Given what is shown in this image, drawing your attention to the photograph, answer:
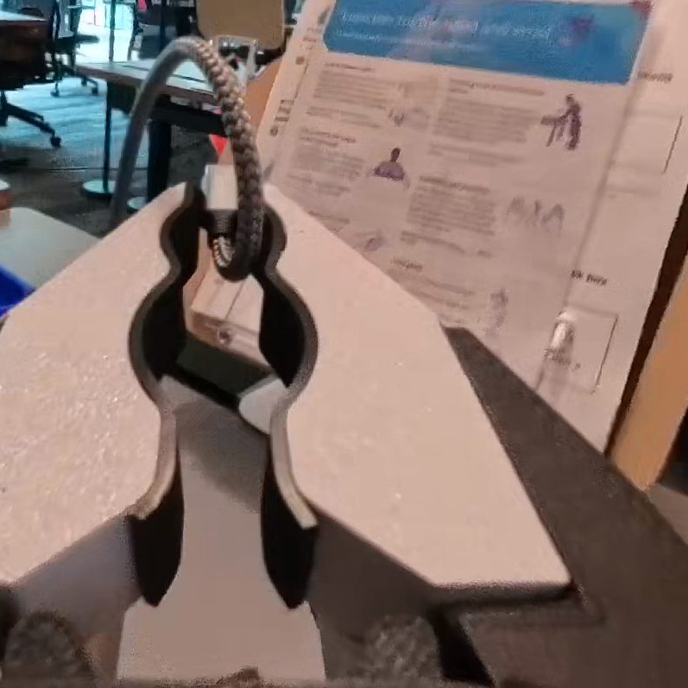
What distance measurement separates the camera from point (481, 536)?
0.244 ft

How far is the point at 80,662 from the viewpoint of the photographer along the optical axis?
5.8cm

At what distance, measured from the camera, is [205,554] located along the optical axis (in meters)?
0.459

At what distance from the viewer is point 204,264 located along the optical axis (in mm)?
515

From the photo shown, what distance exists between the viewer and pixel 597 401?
1.406 ft

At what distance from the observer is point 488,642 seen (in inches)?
2.62

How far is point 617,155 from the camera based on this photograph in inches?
17.20

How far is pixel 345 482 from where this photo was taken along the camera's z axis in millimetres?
77
